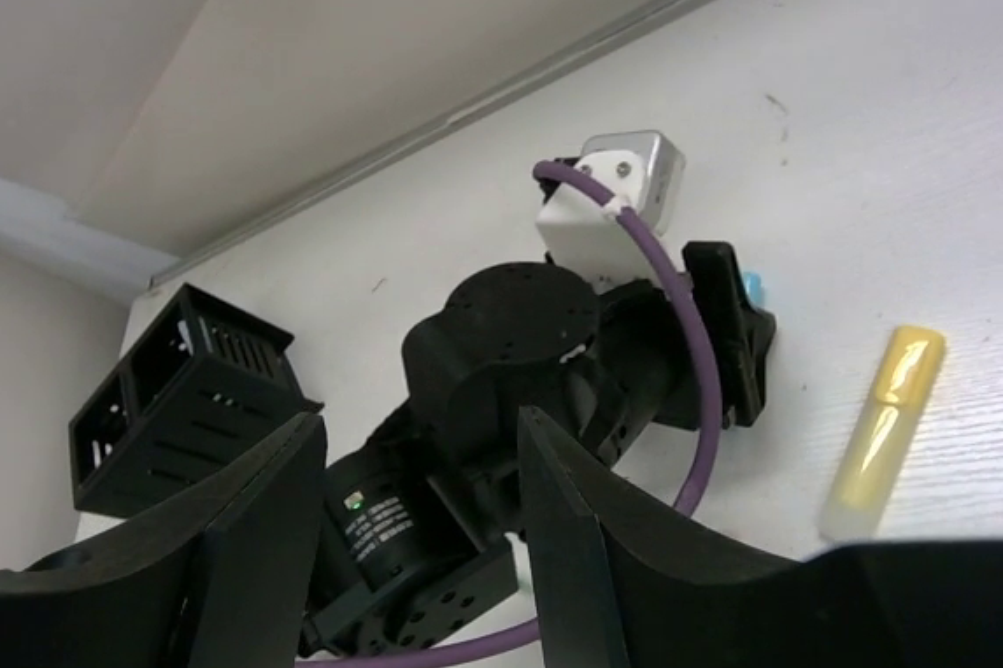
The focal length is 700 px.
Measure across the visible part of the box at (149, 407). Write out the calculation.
Real size ≈ 21.9 cm
Opposite edges: (70, 455), (281, 329)
Apparent size = √((281 − 70)² + (455 − 329)²) = 246 px
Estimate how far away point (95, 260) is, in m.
1.05
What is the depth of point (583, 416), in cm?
25.8
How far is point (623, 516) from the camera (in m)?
0.09
